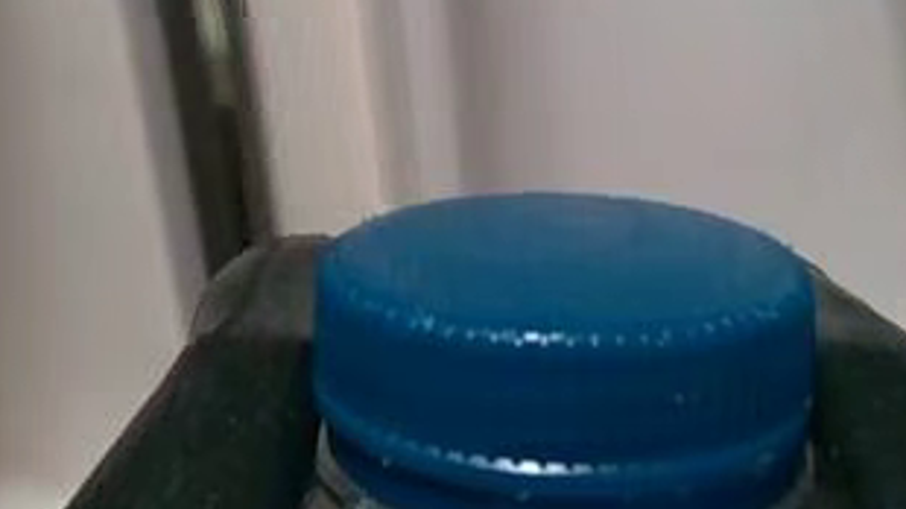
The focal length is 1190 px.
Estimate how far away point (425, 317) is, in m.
0.064
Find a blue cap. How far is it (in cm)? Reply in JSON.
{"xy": [556, 370], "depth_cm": 6.1}
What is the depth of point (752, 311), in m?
0.065
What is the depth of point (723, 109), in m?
0.336
